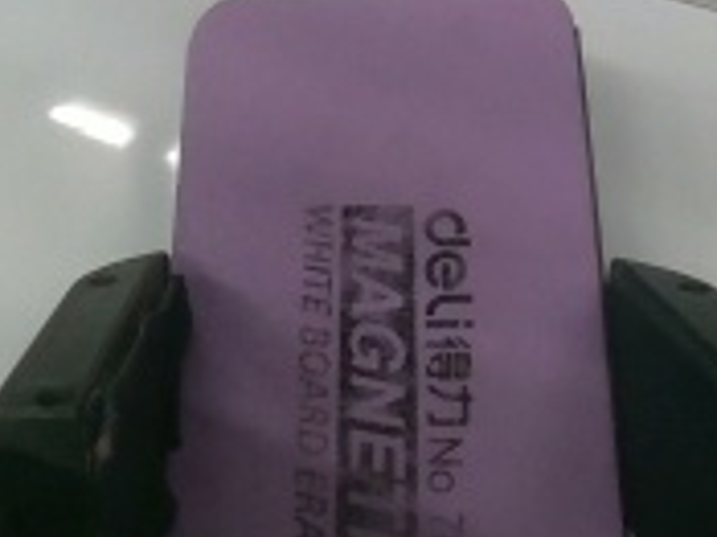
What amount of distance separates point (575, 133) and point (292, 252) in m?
0.032

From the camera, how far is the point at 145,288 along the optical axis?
3.39 inches

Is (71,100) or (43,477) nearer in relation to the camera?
(43,477)

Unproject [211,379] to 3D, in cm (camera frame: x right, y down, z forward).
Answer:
(-1.5, 1.1, 8.8)

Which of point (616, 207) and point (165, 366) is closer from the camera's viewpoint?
point (165, 366)

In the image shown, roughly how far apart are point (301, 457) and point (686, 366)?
0.116ft

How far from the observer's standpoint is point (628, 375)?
8.6cm

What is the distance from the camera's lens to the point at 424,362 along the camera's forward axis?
87 millimetres

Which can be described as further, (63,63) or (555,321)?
(63,63)

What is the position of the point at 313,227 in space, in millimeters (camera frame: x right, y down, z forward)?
(-5, -4, 93)

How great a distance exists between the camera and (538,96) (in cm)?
9.6

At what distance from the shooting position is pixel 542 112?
0.096 meters

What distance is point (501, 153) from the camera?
0.310 ft

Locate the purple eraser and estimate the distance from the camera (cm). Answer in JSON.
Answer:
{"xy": [387, 387], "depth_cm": 8.7}

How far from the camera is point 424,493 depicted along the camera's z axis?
3.29 inches

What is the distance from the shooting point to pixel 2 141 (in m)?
0.145

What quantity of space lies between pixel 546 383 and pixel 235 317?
0.102ft
